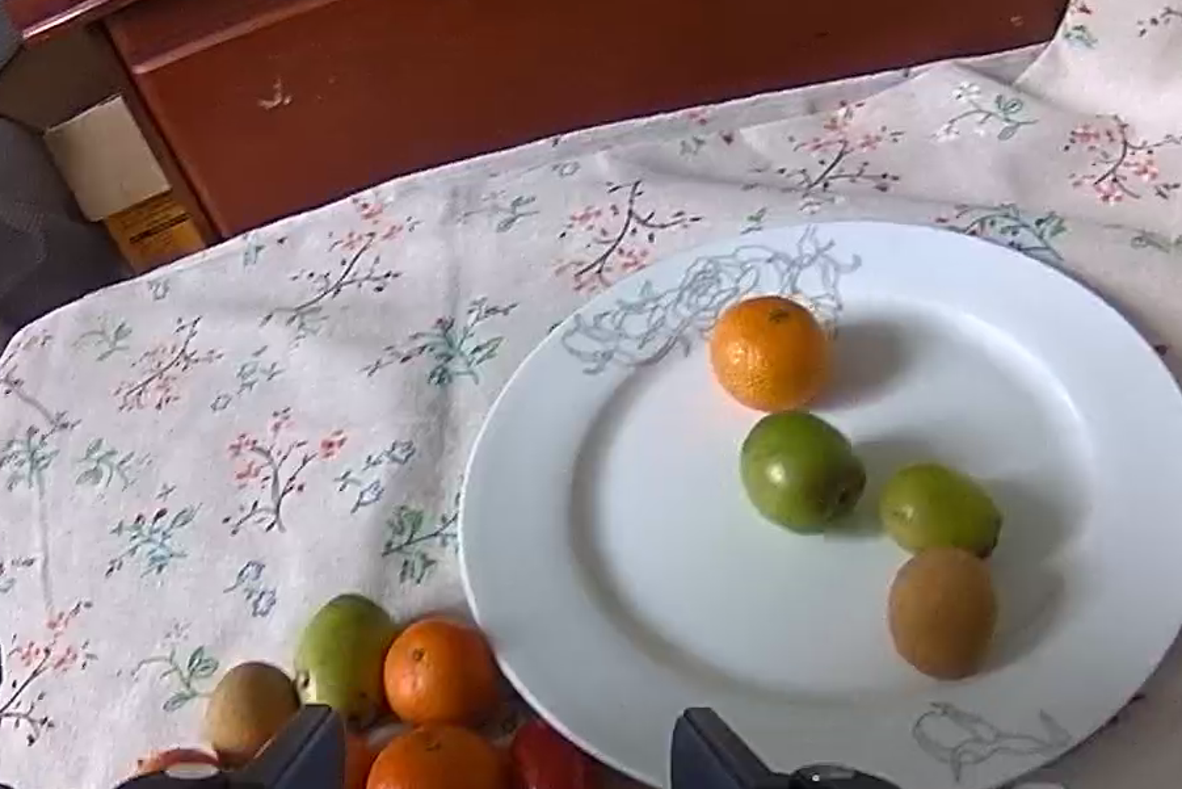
Question: From this vantage point, how far off is the white plate in m? Number only.
Answer: 0.25

Question: How much jaw opening does the green fruit seen at (x=803, y=477) require in m? Number only.
Answer: 0.03

Question: How far is the red tomato seen at (x=555, y=779) from where the picture was taken in m? Number only.
Answer: 0.21

Question: Next, the distance between the white plate seen at (x=629, y=584) and the red tomato seen at (x=555, y=779). I need it in m. Number only.
Answer: 0.06

